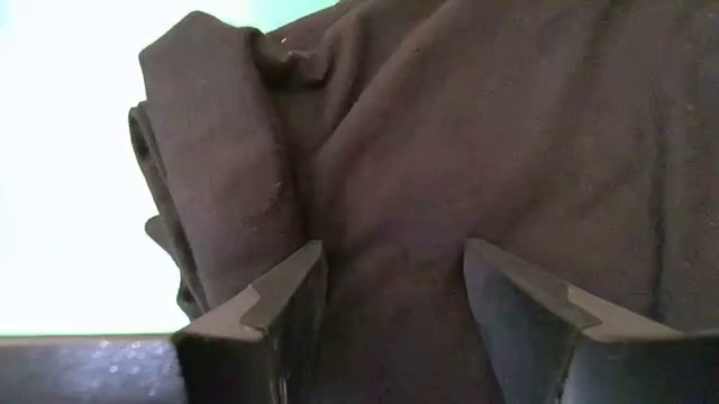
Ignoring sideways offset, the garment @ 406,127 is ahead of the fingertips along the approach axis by 1 inch.
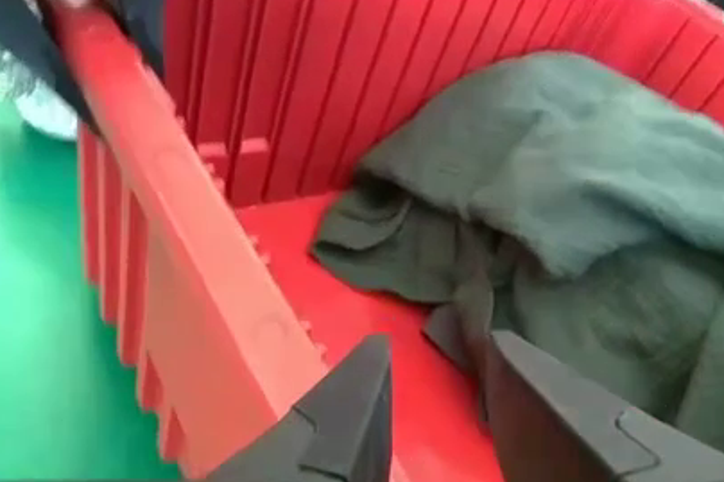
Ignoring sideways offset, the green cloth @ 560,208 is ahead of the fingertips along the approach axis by 9 inches.
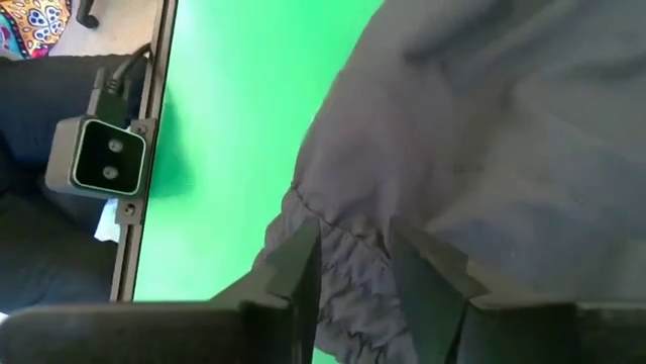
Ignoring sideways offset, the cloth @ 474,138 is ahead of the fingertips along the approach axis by 3 inches.
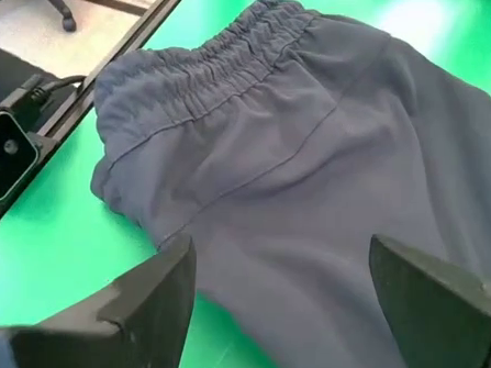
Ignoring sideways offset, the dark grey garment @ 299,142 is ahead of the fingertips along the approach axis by 5 inches.
